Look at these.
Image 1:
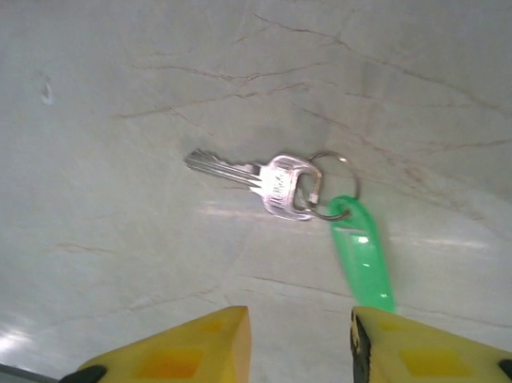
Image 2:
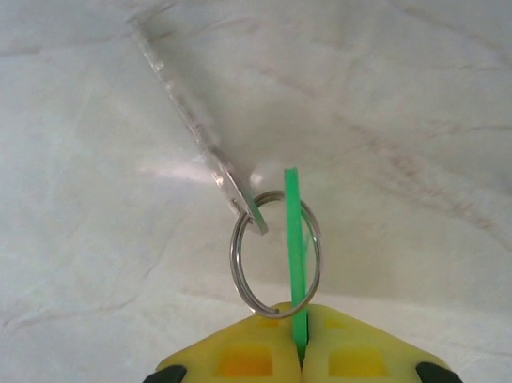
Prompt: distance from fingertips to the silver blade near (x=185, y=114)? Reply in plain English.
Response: I estimate 5.9 centimeters.

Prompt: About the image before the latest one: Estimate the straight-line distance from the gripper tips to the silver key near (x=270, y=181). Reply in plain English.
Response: Something like 5.6 centimeters.

